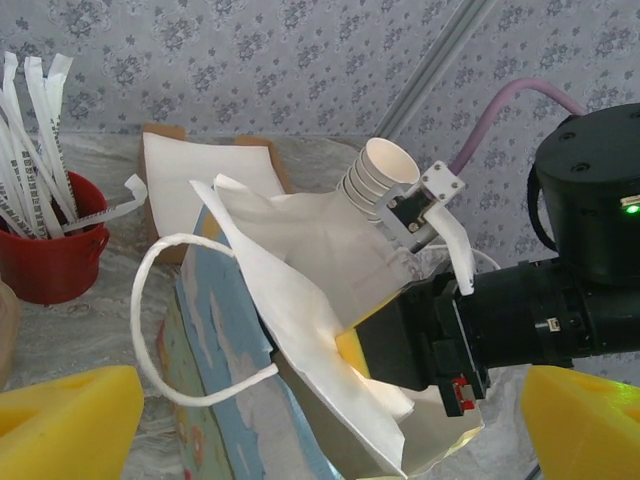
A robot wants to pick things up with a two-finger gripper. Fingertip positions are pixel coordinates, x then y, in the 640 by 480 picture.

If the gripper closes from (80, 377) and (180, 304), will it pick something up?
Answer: No

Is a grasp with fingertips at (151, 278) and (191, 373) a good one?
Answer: No

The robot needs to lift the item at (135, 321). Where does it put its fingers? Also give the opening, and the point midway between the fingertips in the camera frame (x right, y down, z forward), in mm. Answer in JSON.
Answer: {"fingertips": [[110, 342], [157, 331]], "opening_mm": 29, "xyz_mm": [-124, 63, 253]}

